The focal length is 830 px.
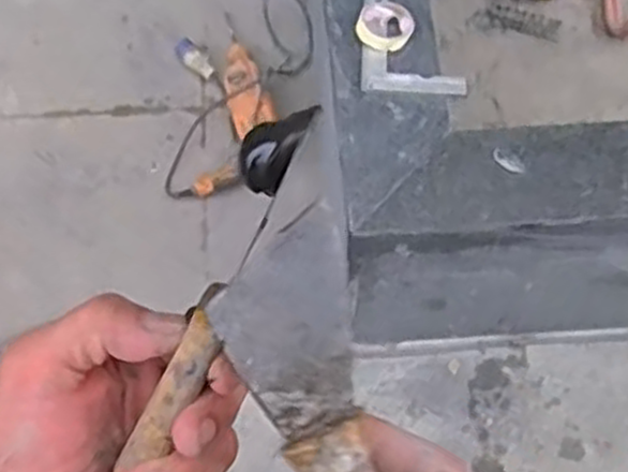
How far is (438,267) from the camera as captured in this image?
1373 millimetres

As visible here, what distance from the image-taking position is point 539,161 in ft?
4.36

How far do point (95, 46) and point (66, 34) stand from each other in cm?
9.2

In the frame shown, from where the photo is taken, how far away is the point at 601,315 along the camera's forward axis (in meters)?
1.65

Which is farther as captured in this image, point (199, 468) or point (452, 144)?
point (452, 144)

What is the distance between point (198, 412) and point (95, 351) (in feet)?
0.14

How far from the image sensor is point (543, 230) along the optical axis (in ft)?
4.23

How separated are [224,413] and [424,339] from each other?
133.4cm

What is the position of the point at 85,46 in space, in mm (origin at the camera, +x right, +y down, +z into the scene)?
(-555, -453, 2069)

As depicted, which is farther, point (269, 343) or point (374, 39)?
point (374, 39)

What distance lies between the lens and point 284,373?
276 mm

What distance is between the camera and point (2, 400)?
11.83 inches

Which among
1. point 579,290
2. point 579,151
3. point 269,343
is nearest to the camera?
point 269,343

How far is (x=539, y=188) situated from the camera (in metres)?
1.29

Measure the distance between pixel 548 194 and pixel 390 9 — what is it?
0.44 meters

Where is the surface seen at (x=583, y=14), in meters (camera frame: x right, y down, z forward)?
(0.737, -0.599, 2.364)

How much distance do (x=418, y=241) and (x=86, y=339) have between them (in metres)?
1.02

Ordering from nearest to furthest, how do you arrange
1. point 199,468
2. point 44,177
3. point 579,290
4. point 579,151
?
point 199,468 → point 579,151 → point 579,290 → point 44,177

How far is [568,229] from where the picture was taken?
4.237 feet

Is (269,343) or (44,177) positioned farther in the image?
(44,177)

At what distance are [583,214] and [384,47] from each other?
432mm

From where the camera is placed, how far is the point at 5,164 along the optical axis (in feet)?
6.20

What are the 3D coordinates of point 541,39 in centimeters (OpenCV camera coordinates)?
(62.5, -53.3, 236.1)
